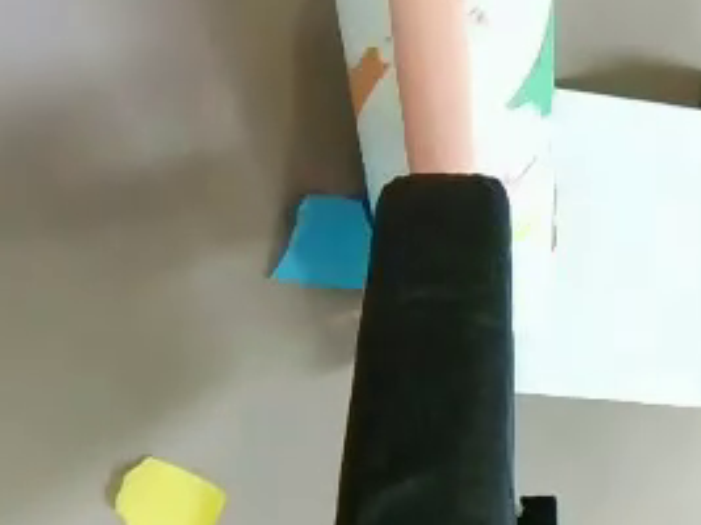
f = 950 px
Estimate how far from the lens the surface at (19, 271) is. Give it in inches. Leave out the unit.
6.9

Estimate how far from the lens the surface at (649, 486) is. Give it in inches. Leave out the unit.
18.5

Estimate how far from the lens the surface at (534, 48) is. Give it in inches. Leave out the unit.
6.9

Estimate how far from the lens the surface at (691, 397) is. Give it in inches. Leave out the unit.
12.1

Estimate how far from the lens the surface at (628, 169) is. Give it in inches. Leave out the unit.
11.2

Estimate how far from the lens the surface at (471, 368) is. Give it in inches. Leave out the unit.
4.5

